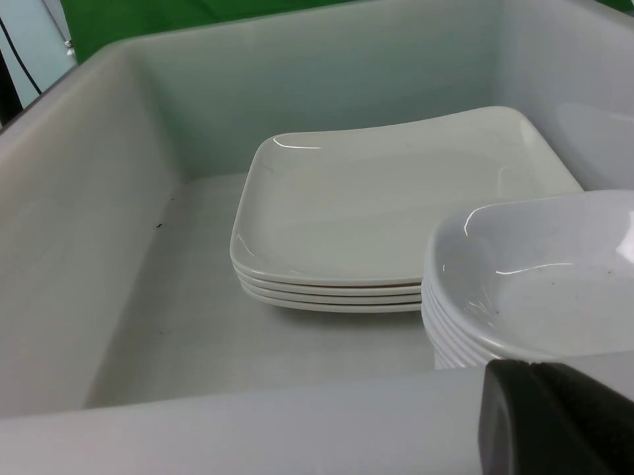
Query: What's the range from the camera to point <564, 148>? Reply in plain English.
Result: The camera is 453 millimeters from point <564, 148>.
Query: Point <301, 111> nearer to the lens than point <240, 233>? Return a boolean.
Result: false
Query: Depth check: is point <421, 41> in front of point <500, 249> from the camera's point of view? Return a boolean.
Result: false
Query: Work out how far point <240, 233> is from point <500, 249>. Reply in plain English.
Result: Just about 182 millimeters.
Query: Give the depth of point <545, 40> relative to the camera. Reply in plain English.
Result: 476 millimeters or so.
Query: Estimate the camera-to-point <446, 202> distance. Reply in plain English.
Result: Close to 442 millimeters.
